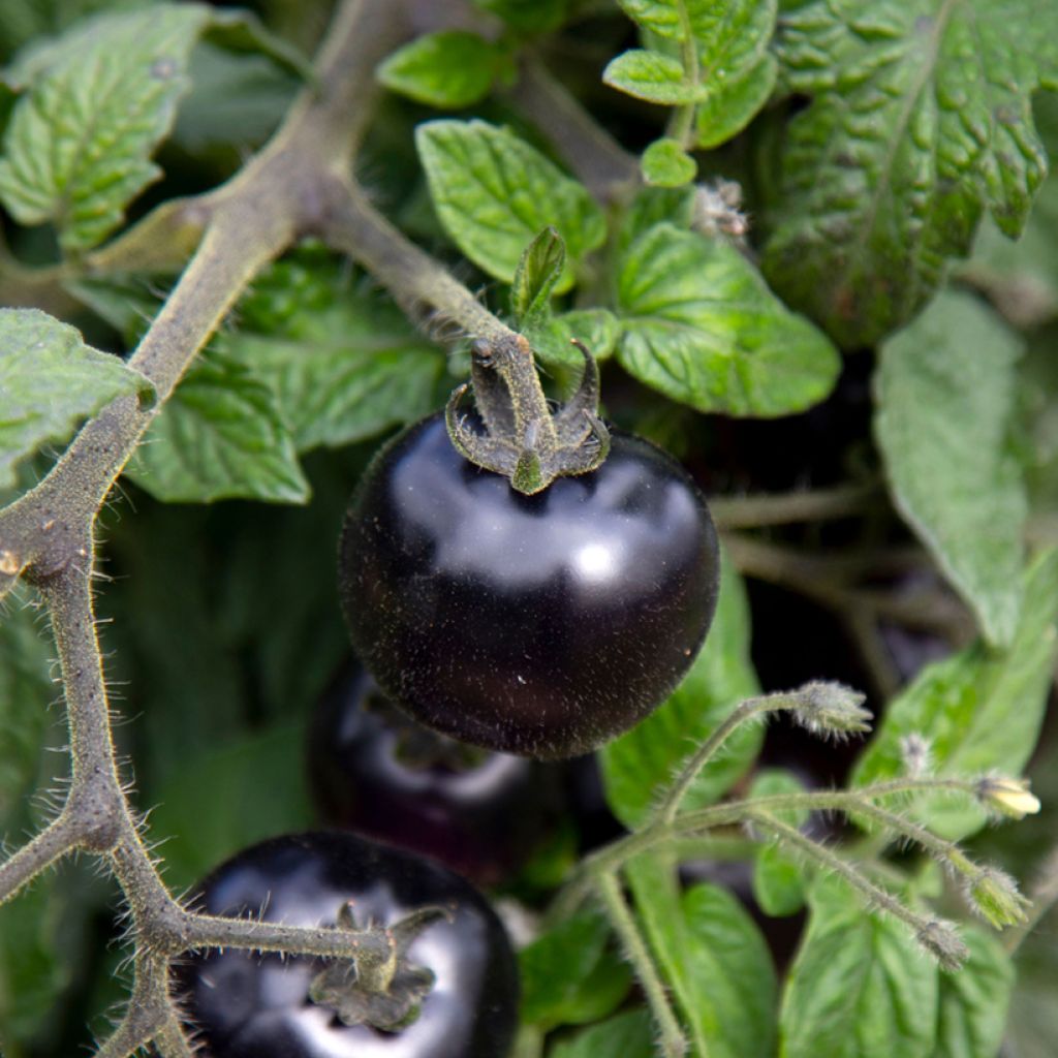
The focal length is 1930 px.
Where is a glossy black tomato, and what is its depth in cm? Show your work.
Pixel: (527, 592)
Edge pixels: (340, 573), (714, 609)
Size in pixels = √((714 − 340)² + (609 − 573)²) = 376 px
Real size ≈ 3.9 cm
Depth = focal length × real size ÷ size in pixels = 1930 × 3.9 ÷ 376 = 20.0 cm
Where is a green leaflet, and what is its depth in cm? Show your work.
Pixel: (958, 450)
Edge pixels: (935, 302), (993, 642)
Size in pixels = √((993 − 935)² + (642 − 302)²) = 345 px
Real size ≈ 4.8 cm
Depth = focal length × real size ÷ size in pixels = 1930 × 4.8 ÷ 345 = 26.9 cm
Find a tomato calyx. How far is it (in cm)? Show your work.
Pixel: (527, 419)
Edge pixels: (464, 383), (599, 466)
Size in pixels = √((599 − 464)² + (466 − 383)²) = 158 px
Real size ≈ 1.6 cm
Depth = focal length × real size ÷ size in pixels = 1930 × 1.6 ÷ 158 = 19.5 cm
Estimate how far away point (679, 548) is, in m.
0.199
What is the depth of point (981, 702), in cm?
25.0
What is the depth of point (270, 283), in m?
0.255
